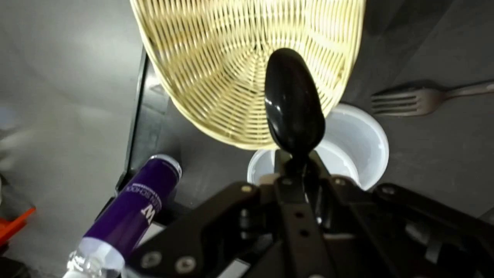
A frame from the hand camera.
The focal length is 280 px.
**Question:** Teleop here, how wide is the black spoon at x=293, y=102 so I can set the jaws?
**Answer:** Measured across, the black spoon at x=293, y=102 comes to 2.9 centimetres.

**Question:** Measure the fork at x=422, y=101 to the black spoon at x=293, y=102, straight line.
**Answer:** Going straight from the fork at x=422, y=101 to the black spoon at x=293, y=102 covers 16.8 centimetres.

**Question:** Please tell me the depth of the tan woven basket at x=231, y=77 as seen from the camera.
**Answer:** The camera is separated from the tan woven basket at x=231, y=77 by 27.8 centimetres.

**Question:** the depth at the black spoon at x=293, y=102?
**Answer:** In this image, the depth of the black spoon at x=293, y=102 is roughly 14.7 centimetres.

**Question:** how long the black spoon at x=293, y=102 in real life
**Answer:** Judging from the image, the black spoon at x=293, y=102 is about 6.1 centimetres long.

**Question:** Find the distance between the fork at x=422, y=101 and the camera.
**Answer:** The camera sees the fork at x=422, y=101 at a depth of 25.0 centimetres.

